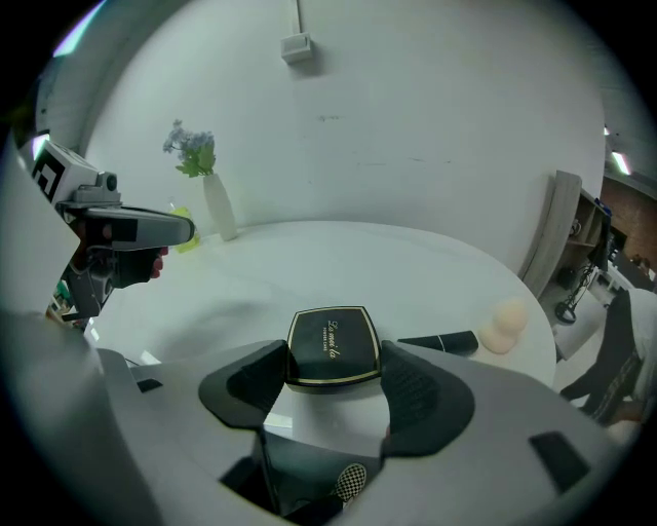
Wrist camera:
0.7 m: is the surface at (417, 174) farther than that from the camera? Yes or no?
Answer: No
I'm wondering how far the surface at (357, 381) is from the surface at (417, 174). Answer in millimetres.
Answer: It comes to 548 mm.
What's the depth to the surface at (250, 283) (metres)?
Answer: The surface at (250, 283) sits about 0.25 m away.
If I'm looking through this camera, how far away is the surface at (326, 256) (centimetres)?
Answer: 30 cm or so.
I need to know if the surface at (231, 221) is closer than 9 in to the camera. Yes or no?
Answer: No
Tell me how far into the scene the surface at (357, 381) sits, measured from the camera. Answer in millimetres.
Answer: About 80 mm.
